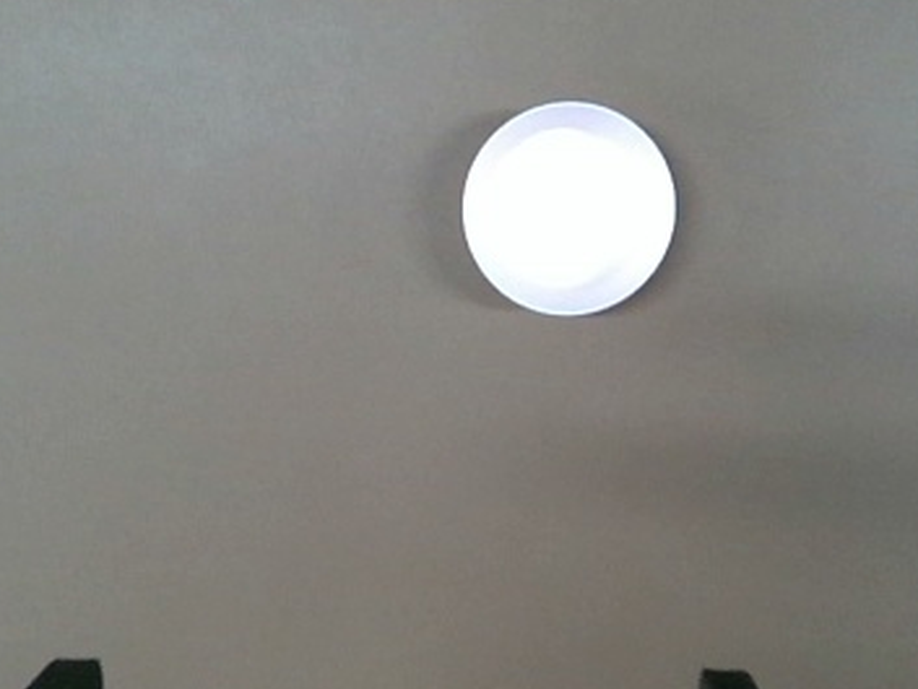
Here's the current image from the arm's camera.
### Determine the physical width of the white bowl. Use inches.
I'd estimate 4.9 inches.

